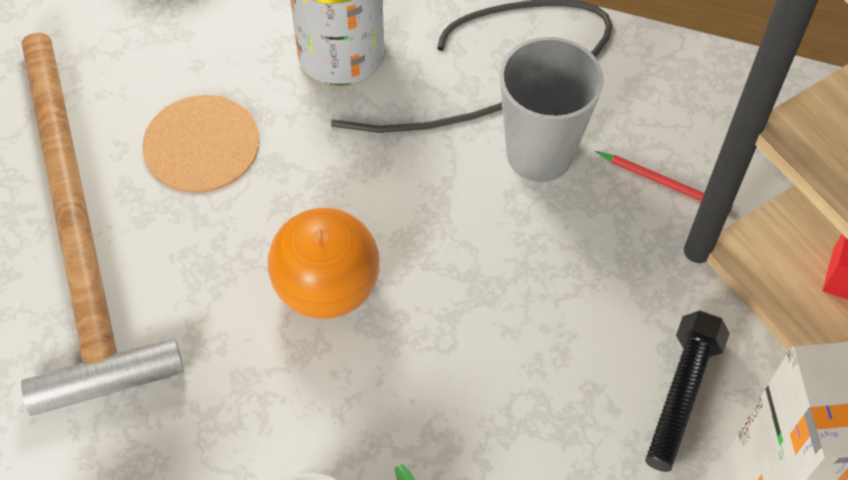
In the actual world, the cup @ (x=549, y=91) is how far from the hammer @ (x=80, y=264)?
38.4 cm.
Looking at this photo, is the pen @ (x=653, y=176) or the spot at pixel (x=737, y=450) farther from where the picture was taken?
The pen @ (x=653, y=176).
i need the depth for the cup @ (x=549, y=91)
95.9 cm.
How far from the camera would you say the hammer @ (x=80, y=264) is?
90.0 cm.
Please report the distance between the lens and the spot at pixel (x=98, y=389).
85.6 cm.
